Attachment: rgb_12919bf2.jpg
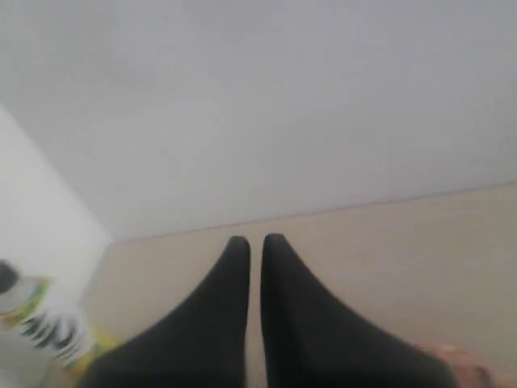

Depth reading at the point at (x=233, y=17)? Approx. 43.9 centimeters.
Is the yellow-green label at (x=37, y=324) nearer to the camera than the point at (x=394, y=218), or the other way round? The yellow-green label at (x=37, y=324).
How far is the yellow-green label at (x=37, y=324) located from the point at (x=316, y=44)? Approx. 39.7 centimeters.
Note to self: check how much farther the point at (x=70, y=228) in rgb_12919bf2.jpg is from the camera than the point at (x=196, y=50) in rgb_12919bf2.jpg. Approx. 17.0 centimeters.
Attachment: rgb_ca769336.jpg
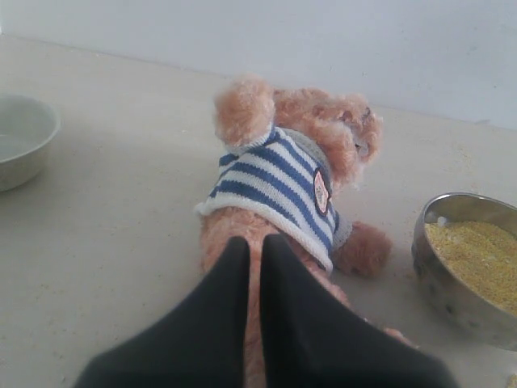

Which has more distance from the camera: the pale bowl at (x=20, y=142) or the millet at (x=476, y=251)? The pale bowl.
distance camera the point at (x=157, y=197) Approx. 39.9 centimeters.
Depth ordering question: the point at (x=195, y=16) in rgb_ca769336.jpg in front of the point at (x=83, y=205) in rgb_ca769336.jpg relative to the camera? No.
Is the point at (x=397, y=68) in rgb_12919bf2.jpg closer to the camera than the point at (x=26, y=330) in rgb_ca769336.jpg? No.
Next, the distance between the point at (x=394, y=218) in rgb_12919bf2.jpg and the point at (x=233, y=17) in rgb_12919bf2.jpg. Approx. 35.1 centimeters.
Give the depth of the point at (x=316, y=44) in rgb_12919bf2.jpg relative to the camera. Approx. 45.0 centimeters.
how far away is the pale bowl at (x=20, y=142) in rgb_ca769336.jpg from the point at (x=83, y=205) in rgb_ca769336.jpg Approx. 12.0 centimeters.
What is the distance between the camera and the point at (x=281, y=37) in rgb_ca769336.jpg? Approx. 63.3 centimeters.
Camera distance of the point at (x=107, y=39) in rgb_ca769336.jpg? Approx. 66.9 centimeters.
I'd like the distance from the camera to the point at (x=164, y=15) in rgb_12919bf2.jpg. Approx. 44.4 centimeters.
